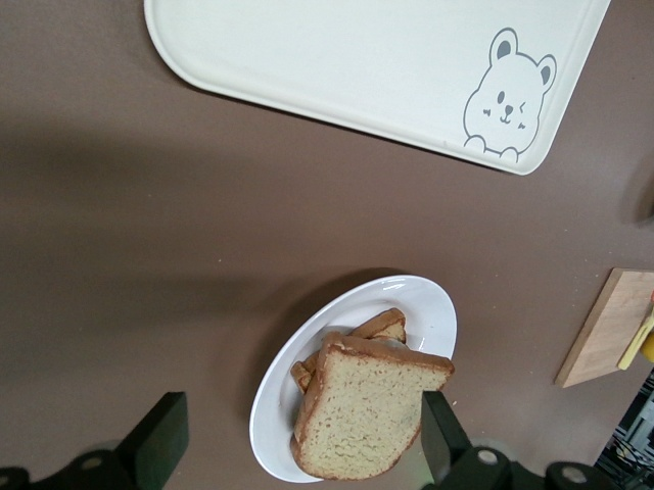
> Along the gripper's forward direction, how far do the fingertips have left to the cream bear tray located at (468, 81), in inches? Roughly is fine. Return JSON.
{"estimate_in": 7}
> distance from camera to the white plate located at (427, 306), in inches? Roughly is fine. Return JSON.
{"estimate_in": 14}
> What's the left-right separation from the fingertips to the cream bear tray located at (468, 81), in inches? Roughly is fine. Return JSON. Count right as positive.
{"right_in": 5}
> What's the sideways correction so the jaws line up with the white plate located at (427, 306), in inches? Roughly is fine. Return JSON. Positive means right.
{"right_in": 4}
